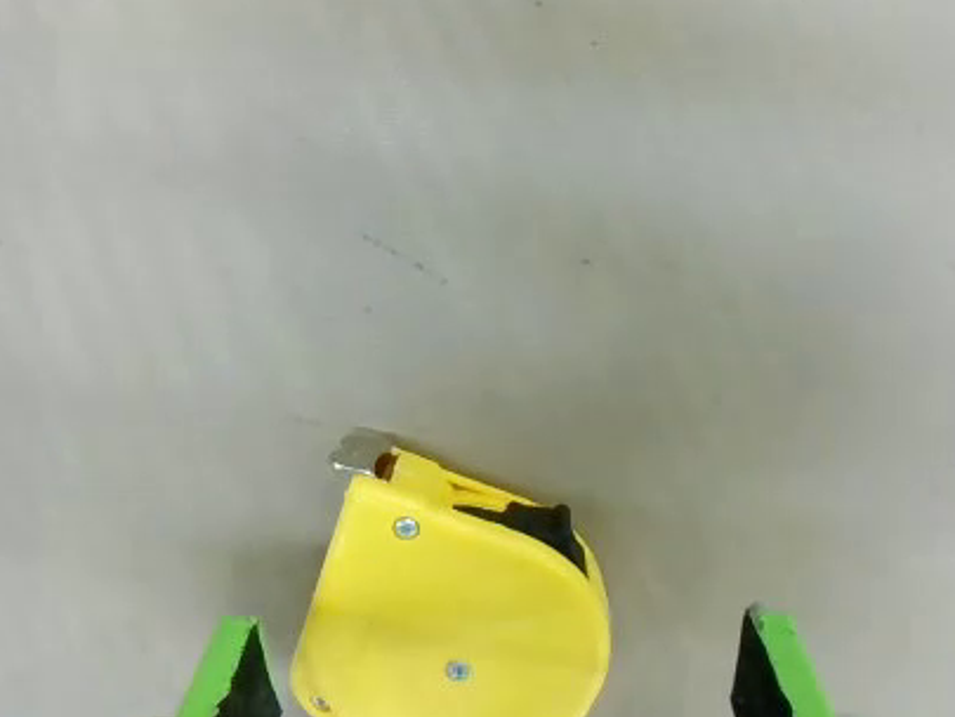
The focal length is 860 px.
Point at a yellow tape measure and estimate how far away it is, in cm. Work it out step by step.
Location: (453, 630)
Edge pixels: (317, 583), (610, 643)
Size in the image = √((610 − 317)² + (643 − 583)²) = 299 px
Real size ≈ 5.4 cm
Depth = focal length × real size ÷ size in the image = 860 × 5.4 ÷ 299 = 15.5 cm
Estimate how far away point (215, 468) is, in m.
0.165
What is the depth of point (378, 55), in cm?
13.9
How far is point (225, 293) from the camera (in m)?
0.153
